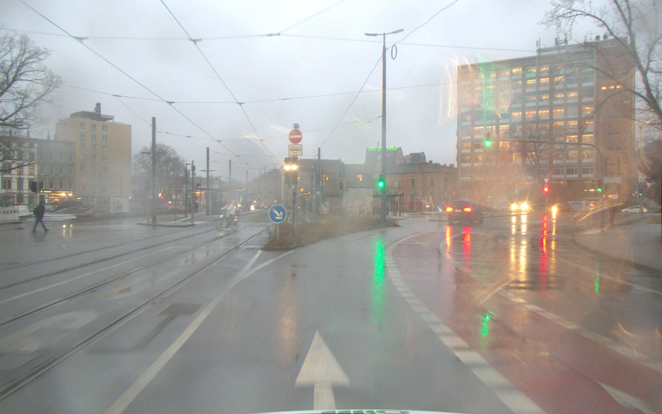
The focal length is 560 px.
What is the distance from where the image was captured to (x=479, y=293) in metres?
10.3

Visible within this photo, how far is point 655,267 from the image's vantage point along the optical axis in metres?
14.9

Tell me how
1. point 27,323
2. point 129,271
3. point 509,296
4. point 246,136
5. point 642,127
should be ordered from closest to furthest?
point 27,323 → point 509,296 → point 129,271 → point 246,136 → point 642,127

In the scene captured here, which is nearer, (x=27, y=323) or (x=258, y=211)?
(x=27, y=323)

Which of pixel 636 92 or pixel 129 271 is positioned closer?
pixel 129 271

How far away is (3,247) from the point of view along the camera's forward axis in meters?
41.7

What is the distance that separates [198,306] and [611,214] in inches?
1522

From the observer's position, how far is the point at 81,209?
50.3 meters

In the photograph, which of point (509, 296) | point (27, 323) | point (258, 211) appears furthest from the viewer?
point (258, 211)

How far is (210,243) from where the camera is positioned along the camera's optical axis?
1838 cm

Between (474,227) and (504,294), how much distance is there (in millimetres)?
35736

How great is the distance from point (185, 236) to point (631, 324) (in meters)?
14.0

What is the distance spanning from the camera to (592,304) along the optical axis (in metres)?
9.52

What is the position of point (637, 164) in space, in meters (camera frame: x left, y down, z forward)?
(-17.64, -2.20, 32.65)

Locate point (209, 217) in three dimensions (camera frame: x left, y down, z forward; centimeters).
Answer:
(420, 43, 1848)

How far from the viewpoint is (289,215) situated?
1880 cm

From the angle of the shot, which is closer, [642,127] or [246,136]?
[246,136]

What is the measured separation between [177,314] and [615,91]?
1016 inches

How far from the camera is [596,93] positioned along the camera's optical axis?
97.2 feet

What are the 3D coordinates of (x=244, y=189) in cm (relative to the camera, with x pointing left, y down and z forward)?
(310, -44, 1872)

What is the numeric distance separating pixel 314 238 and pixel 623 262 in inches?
377

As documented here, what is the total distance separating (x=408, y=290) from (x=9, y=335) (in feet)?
21.6

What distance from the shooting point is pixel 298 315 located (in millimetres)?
18504
